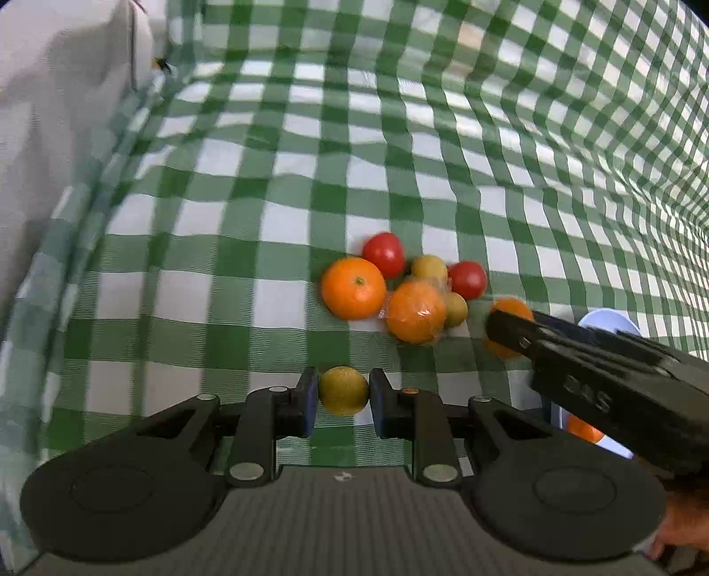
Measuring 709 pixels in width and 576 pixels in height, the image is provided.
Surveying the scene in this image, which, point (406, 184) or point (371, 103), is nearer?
point (406, 184)

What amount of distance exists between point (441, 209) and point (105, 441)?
27.0cm

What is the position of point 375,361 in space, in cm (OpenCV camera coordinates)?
(1.8, 4.1, 20.3)

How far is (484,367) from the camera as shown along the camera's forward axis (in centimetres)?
22.0

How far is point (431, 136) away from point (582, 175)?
251 mm

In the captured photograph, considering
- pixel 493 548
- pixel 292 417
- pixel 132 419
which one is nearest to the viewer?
pixel 493 548

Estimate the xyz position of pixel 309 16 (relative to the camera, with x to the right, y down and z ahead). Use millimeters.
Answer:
(-41, -318, 274)

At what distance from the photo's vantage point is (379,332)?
0.693 feet

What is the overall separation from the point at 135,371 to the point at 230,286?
0.260 feet

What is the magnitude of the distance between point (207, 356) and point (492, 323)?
16.6 cm

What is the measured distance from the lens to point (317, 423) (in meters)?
0.179

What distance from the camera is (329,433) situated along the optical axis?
177 mm

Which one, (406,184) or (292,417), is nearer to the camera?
(292,417)

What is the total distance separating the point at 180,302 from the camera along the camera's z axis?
184 millimetres

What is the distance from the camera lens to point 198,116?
10.06 inches

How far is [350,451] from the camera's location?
175 millimetres

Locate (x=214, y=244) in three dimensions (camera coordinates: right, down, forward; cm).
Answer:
(-8.6, -3.4, 20.3)

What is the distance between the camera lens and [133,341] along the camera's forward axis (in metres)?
0.166

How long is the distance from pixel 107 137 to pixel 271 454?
10.65 inches

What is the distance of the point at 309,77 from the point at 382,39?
104 millimetres

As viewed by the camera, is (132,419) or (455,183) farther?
(455,183)

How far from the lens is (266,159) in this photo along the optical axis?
242 millimetres

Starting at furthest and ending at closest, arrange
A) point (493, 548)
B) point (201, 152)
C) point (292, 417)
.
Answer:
point (201, 152)
point (292, 417)
point (493, 548)
